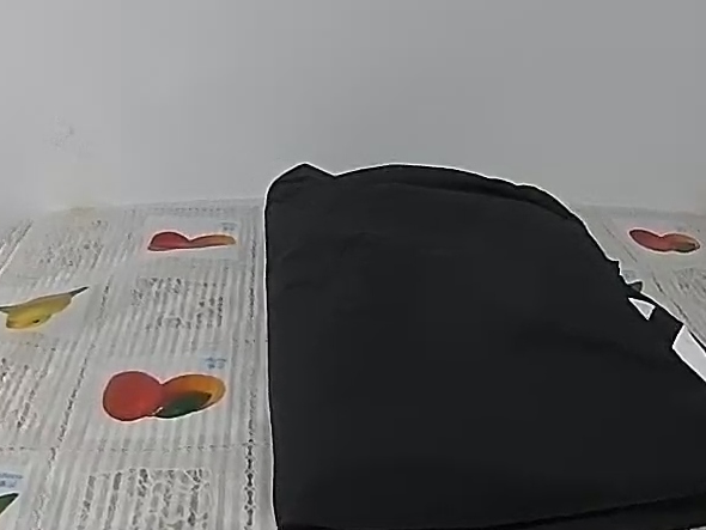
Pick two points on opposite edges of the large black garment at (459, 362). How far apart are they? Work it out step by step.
Actual span ≈ 24.4 cm
Endpoints: (269, 371), (676, 353)
Apparent span = sqrt((676 - 269)^2 + (371 - 353)^2) = 407 px
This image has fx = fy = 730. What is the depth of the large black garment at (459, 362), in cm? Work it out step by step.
Distance from the camera = focal length * actual span / apparent span = 730 * 24.4 / 407 = 43.8 cm
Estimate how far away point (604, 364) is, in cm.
40.8
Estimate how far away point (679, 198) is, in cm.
79.8
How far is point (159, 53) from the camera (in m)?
0.661
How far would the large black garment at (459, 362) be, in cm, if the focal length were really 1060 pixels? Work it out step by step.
Distance from the camera = focal length * actual span / apparent span = 1060 * 24.4 / 407 = 63.5 cm
